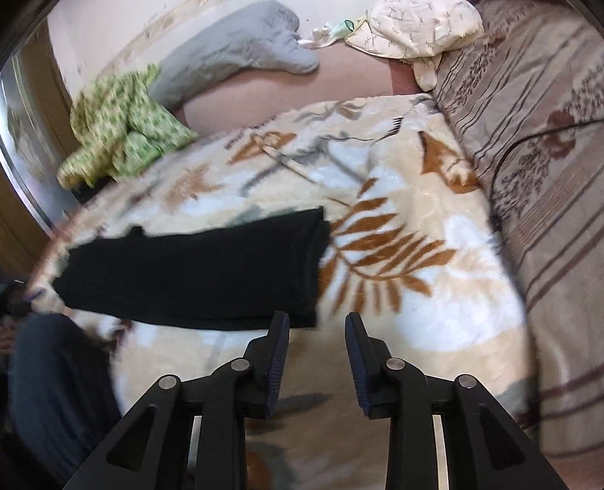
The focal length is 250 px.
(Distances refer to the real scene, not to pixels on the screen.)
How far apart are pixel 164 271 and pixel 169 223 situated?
0.417 ft

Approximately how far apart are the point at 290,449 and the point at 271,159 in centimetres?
39.0

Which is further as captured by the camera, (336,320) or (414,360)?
(336,320)

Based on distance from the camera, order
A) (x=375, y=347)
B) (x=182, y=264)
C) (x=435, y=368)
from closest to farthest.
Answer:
(x=375, y=347), (x=435, y=368), (x=182, y=264)

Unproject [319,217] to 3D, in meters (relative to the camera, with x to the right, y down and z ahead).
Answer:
(0.015, -0.024, 0.211)

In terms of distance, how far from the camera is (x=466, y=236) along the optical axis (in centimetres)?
16.6

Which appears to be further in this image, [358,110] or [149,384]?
[358,110]

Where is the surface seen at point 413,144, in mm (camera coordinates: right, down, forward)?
(100, -93, 193)

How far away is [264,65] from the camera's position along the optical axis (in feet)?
1.644

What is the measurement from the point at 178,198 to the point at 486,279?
456 mm

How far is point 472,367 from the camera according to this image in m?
0.110

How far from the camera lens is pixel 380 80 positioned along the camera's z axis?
489 mm

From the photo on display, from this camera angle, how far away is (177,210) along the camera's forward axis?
0.364m

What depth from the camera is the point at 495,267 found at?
0.141 m

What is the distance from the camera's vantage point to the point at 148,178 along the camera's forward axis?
548 mm

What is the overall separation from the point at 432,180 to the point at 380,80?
483 millimetres

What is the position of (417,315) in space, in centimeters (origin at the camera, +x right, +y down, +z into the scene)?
(7.4, 4.5, 14.1)

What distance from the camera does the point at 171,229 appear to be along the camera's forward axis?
331 mm

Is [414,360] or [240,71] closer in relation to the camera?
[414,360]

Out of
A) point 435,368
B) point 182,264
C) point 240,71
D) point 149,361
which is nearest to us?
point 435,368

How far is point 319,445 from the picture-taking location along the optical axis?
0.371 ft

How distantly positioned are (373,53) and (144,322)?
69.4 cm

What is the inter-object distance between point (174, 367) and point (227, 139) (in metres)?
0.526
